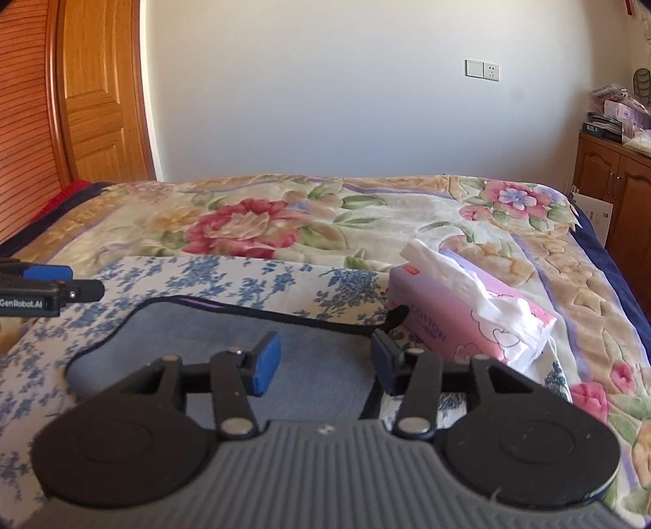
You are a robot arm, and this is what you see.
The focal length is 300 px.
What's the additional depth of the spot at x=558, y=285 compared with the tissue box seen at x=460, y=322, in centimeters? 14.1 cm
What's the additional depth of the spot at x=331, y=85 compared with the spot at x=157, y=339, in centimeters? 101.4 cm
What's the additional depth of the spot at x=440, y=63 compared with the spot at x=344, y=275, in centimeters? 72.6 cm
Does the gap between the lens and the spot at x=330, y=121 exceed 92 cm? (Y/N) Y
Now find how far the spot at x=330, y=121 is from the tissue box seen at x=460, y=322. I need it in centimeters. 141.0 cm
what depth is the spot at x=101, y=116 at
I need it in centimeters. 117.6 cm
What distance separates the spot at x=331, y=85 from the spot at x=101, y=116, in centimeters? 129.5 cm
